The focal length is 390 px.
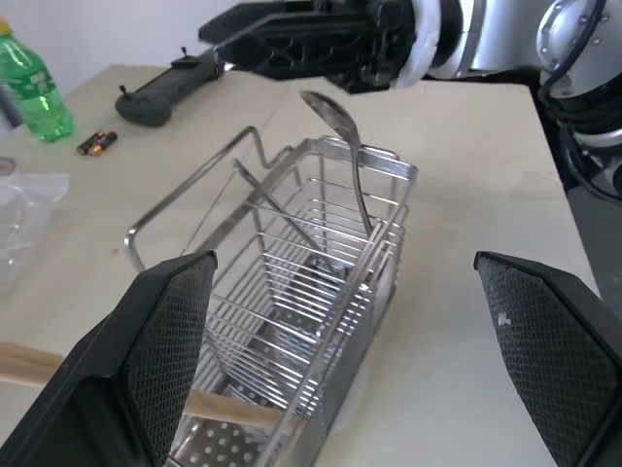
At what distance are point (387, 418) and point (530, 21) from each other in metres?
0.260

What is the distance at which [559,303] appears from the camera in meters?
0.070

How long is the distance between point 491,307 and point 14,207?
1.457ft

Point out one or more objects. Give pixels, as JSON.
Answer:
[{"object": "metal spoon", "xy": [353, 175]}]

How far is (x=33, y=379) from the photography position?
0.443 ft

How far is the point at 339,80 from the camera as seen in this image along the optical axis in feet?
0.639

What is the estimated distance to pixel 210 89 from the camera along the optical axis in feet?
2.232

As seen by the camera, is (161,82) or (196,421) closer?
(196,421)

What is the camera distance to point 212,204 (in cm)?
43.4

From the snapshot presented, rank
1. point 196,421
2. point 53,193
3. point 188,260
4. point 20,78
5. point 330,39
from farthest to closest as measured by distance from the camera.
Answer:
point 20,78 → point 53,193 → point 196,421 → point 330,39 → point 188,260

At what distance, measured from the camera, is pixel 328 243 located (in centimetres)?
33.5

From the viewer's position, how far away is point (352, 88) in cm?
20.2

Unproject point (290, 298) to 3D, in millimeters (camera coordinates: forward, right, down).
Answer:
(326, -18, 54)

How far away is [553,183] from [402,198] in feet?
1.090

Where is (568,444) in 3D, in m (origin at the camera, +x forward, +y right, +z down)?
(0.067, 0.045, 0.037)

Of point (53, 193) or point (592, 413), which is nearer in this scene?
point (592, 413)

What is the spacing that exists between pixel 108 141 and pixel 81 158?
0.145 feet

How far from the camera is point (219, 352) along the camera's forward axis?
0.287 meters
